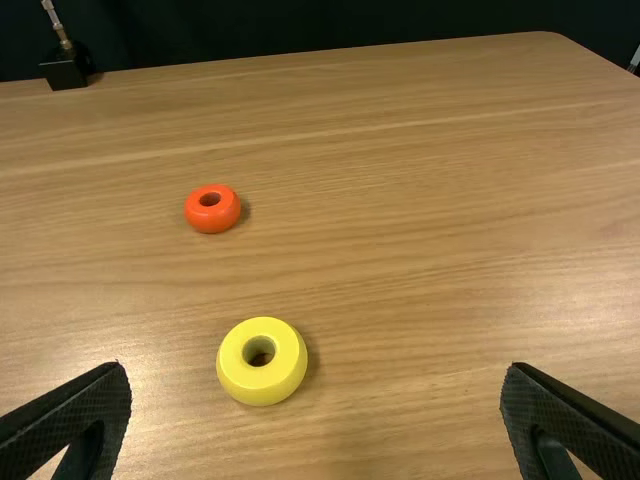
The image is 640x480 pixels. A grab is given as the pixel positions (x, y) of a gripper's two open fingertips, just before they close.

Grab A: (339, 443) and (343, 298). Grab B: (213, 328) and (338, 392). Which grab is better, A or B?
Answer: B

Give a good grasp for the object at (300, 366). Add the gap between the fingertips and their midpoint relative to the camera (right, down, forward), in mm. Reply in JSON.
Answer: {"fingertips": [[201, 388], [323, 348]], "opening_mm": 70, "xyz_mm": [-28, 70, 216]}

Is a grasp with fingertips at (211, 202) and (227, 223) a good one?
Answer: No

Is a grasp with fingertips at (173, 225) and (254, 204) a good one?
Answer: Yes

